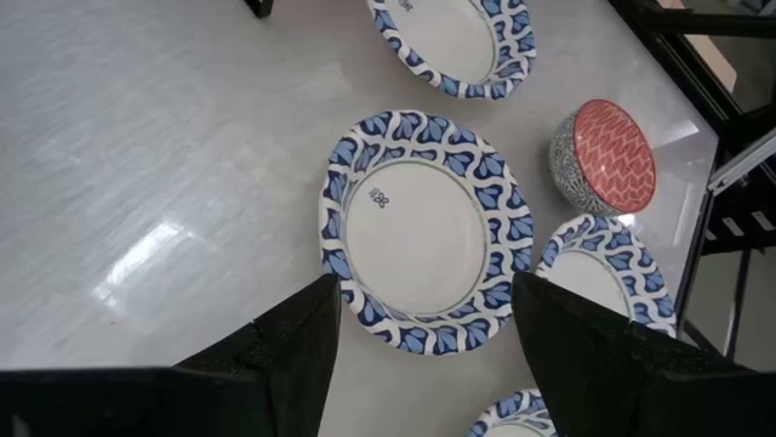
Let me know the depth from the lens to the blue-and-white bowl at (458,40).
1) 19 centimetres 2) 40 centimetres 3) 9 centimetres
2
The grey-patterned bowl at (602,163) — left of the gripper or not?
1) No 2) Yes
1
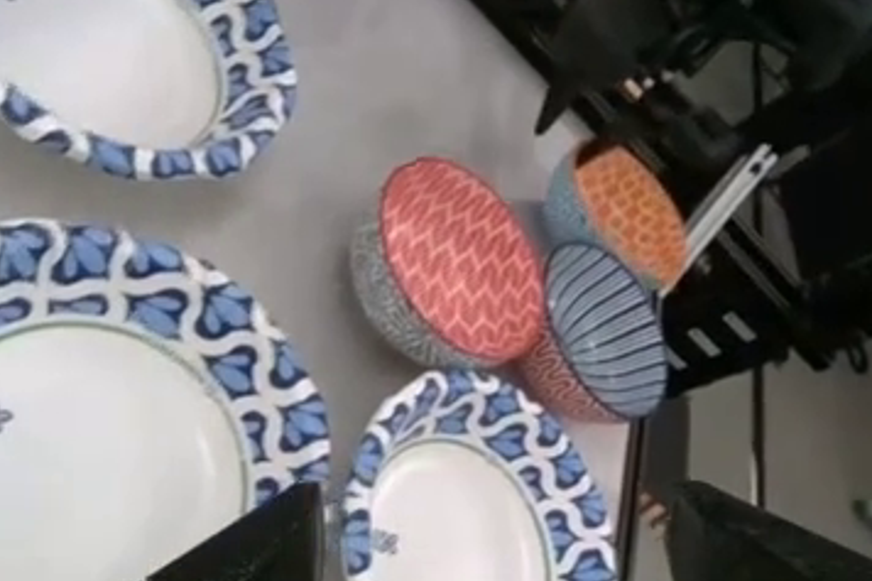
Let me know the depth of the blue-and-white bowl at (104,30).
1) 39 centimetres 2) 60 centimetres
1
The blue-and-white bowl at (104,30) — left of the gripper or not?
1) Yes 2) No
1
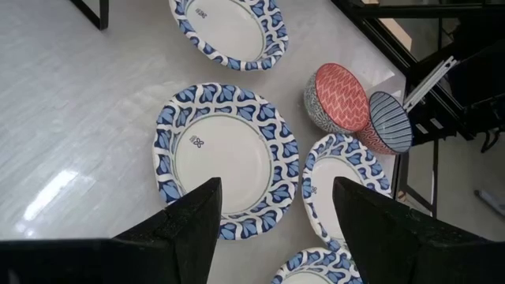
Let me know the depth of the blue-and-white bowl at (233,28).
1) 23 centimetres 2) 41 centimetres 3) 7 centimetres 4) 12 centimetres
2
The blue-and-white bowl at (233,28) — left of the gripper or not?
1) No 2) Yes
2
